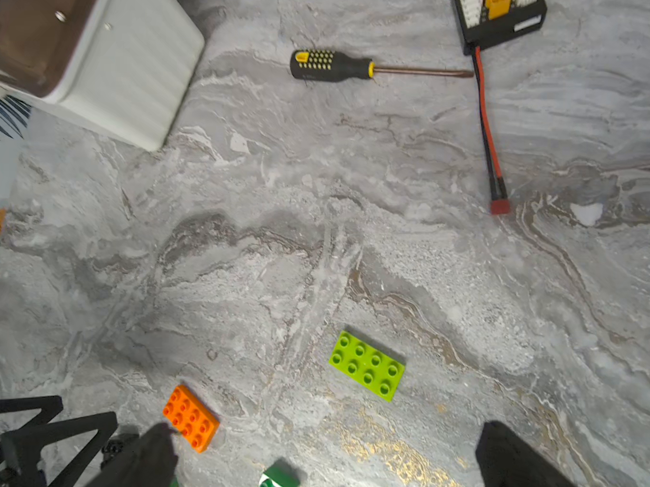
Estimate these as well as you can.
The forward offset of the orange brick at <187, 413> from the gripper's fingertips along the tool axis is seven inches.
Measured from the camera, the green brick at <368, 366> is eleven inches away.
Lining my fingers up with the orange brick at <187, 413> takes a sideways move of six inches left.
